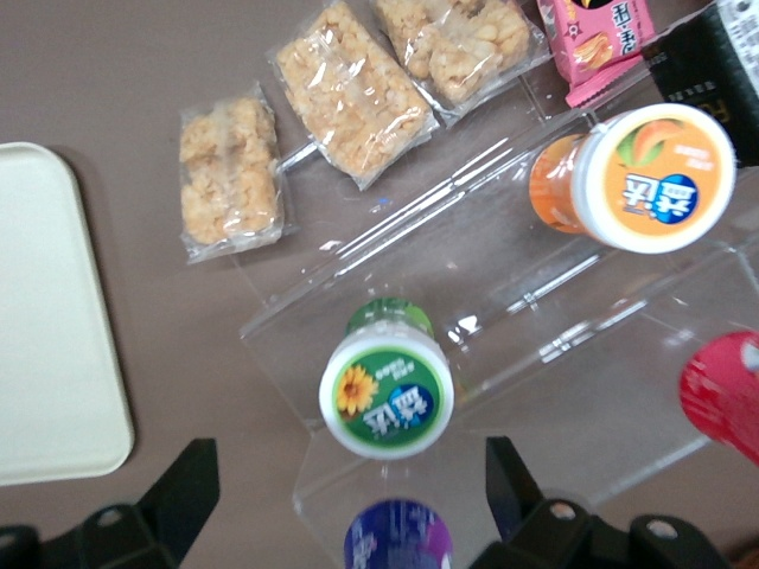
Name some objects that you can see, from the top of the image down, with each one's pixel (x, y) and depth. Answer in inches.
1. pink snack package: [593, 43], 10.1 in
2. wrapped puffed rice snack: [463, 53], 10.6 in
3. wrapped puffed rice snack: [357, 104], 11.4 in
4. orange gum bottle: [656, 178], 6.5 in
5. wrapped puffed rice snack: [233, 195], 11.5 in
6. clear plastic display stand: [574, 350], 12.4 in
7. white tray: [64, 409], 14.7 in

